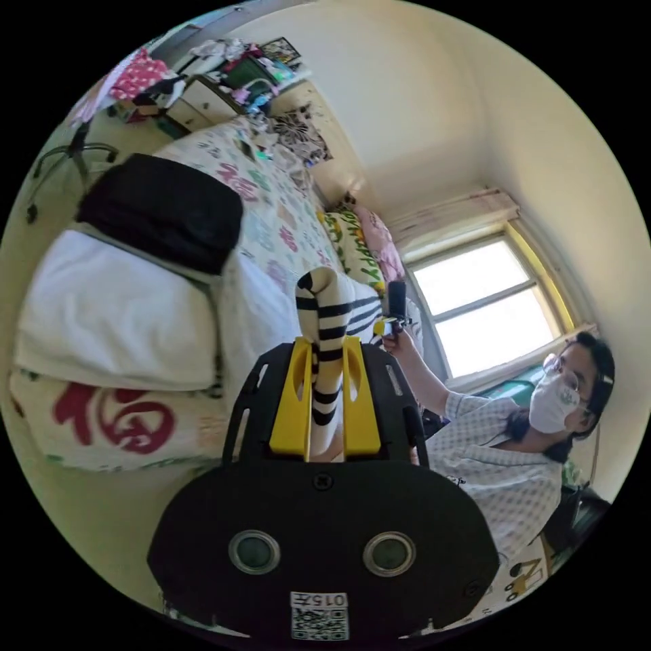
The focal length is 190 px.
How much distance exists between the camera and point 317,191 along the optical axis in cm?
172.8

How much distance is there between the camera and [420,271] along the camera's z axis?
2.146m

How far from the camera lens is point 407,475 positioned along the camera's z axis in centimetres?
4.5

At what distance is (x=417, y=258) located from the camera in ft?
6.967

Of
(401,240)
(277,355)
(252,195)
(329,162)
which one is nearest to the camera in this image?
(277,355)

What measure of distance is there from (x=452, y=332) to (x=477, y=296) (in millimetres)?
563

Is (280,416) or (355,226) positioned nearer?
(280,416)

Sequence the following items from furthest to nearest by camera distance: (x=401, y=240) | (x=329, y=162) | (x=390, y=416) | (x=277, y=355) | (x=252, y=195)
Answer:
(x=401, y=240) > (x=329, y=162) > (x=252, y=195) > (x=277, y=355) > (x=390, y=416)

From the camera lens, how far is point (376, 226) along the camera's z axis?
1.692m

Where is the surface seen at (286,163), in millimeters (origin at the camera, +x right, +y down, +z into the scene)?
(-307, -1266, 1069)

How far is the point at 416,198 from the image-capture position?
79.01 inches

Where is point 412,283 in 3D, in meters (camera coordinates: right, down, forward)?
(0.965, -0.556, 1.993)

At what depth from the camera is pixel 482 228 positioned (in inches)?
65.77

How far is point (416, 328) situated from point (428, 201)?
6.123 feet

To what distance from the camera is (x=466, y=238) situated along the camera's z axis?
1.851 m

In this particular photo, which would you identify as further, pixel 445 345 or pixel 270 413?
pixel 445 345

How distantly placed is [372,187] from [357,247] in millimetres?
1054

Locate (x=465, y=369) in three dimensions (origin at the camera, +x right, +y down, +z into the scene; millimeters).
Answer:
(1420, 386, 1635)

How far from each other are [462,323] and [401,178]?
1.861 meters

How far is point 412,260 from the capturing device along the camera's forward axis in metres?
2.157

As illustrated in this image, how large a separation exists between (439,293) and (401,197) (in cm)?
133.6

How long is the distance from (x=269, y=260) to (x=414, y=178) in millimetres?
2393
